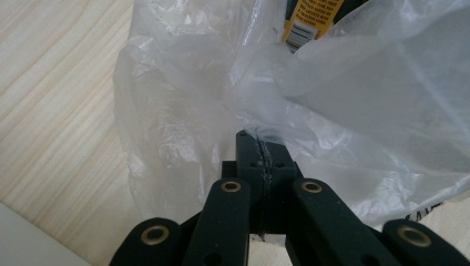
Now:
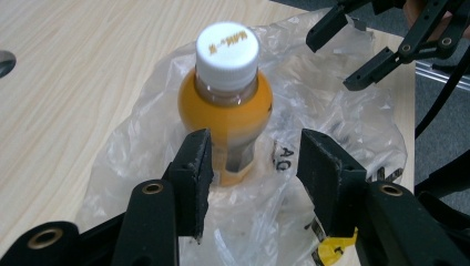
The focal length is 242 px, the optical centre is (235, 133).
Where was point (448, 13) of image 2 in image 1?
out of view
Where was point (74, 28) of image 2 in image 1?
out of view
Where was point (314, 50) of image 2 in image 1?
out of view
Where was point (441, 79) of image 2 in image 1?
out of view
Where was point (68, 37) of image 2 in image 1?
out of view
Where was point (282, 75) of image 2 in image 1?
out of view
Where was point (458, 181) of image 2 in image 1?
out of view
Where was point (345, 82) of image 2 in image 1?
moved
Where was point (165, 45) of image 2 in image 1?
out of view
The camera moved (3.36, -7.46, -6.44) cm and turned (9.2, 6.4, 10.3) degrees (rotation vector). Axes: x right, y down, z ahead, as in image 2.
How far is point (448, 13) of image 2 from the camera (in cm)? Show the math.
Match in image 1: out of view, so can't triangulate
Depth ≈ 17.3 cm
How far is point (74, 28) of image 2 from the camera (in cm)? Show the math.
Match in image 1: out of view, so can't triangulate
Depth ≈ 32.5 cm
